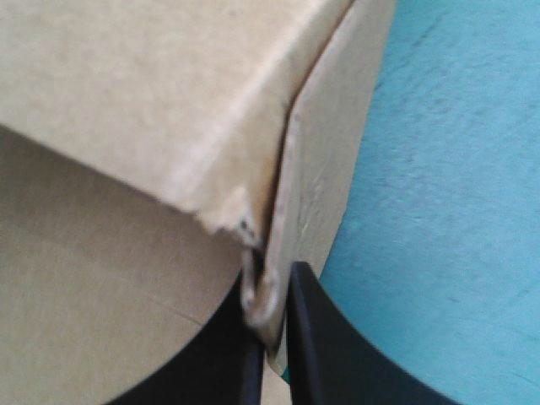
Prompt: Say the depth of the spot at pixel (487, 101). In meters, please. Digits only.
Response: 0.254

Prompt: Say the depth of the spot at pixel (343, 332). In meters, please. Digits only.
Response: 0.082

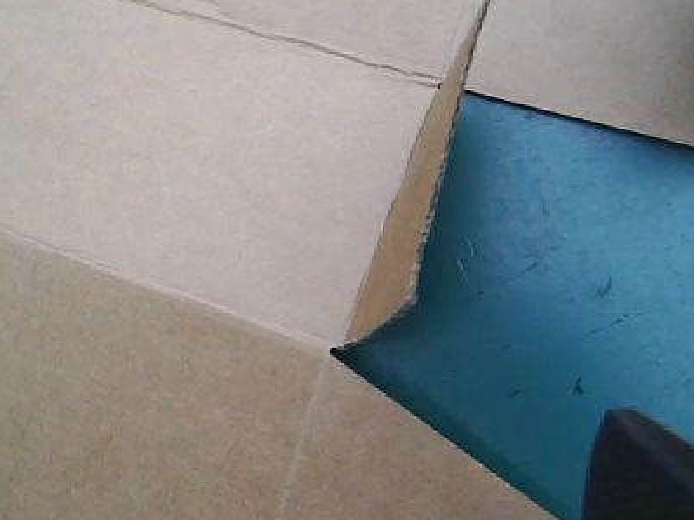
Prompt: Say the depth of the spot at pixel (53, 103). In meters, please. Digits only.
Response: 0.328

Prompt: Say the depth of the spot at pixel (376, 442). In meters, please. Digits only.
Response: 0.293

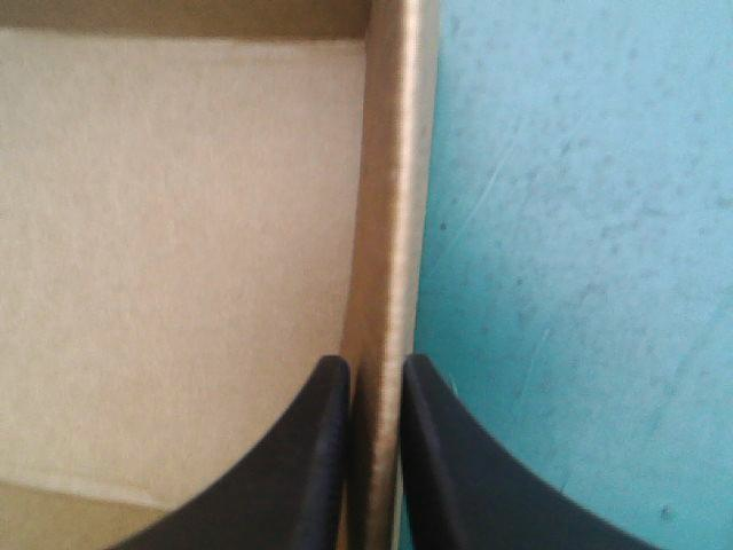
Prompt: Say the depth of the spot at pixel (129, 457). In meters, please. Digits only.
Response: 0.203

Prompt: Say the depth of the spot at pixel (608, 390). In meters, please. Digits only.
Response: 0.184

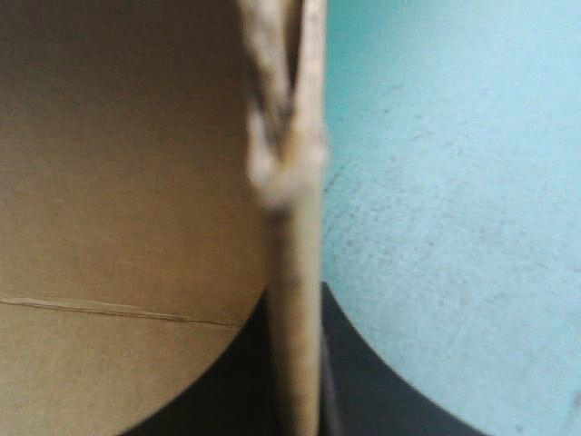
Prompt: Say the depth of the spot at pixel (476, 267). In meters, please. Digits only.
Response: 0.285

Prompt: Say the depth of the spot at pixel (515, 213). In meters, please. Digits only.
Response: 0.294

